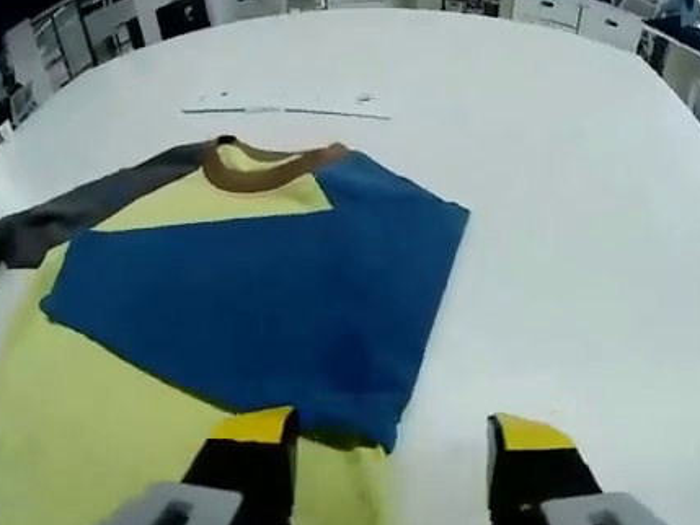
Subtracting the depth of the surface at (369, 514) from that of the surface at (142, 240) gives 11.8 centimeters.
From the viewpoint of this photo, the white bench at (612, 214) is 19.7 centimeters away.
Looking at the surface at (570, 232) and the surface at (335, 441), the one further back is the surface at (570, 232).
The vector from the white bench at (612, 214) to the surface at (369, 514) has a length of 24.6 centimeters.
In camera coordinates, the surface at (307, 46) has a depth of 50.5 centimeters.
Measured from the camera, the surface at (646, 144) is 25.2 centimeters away.
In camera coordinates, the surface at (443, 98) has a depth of 32.1 centimeters.
